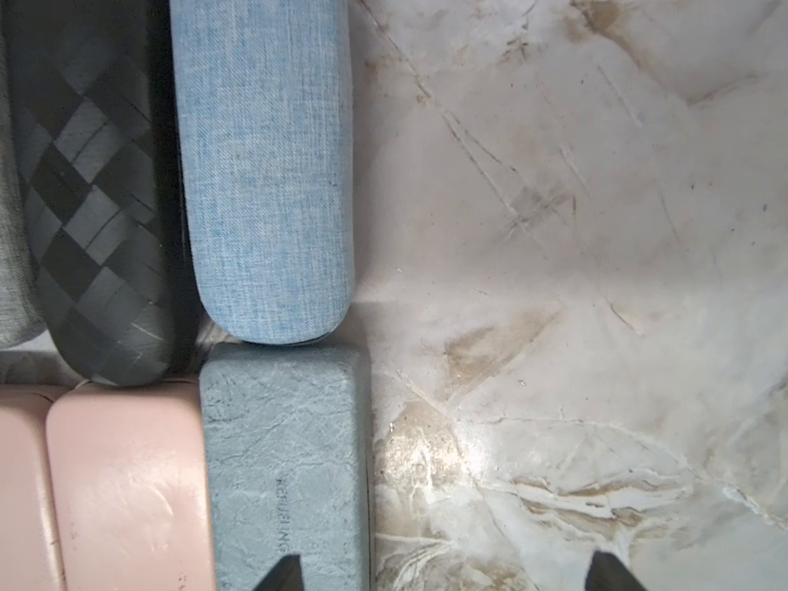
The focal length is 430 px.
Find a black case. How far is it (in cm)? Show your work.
Pixel: (87, 6)
Opposite edges: (18, 176), (178, 159)
Size in pixels = sqrt((178 - 18)^2 + (176 - 159)^2) = 161 px
Real size: about 5.8 cm
Depth = focal length * real size / size in pixels = 430 * 5.8 / 161 = 15.5 cm
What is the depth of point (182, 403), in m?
0.18
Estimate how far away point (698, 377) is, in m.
0.20
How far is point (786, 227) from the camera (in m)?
0.19
